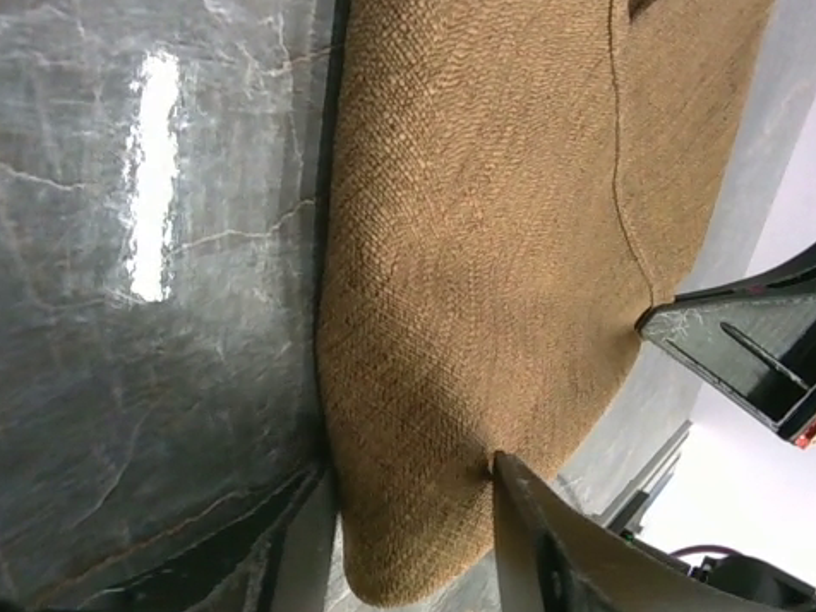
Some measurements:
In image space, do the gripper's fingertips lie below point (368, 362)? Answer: Yes.
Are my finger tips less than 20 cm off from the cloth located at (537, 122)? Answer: Yes.
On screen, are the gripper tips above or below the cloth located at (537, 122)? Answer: Below.
